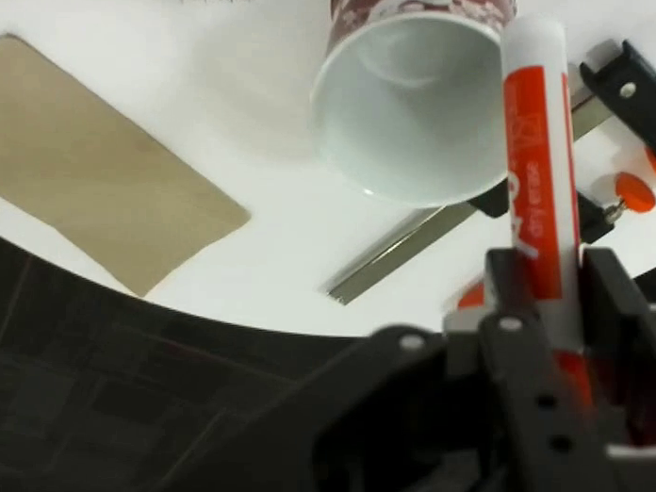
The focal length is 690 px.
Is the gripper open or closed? The gripper is closed around an object.
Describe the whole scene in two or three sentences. A black gripper holds a red-and-white dry erase marker over a white table with a curved edge. On the table are a cup with a white inside and a dark red pattern outside, a flat tan piece of material, and a metal bar with black and orange parts. The dark floor shows beyond the table edge.
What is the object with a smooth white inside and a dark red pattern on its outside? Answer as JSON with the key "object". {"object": "cup"}
Could you work out the distance between the red-and-white marker @ <534, 159> and point <565, 221>? Just about 1.7 cm.
How far away from the viewer does point <41, 228> sit? 46.4 cm, roughly.
Compare the depth of the red-and-white marker @ <534, 159> and point <132, 337>. Which is farther? It would be point <132, 337>.
Is point <487, 60> further away from the camera than point <271, 251>? No.
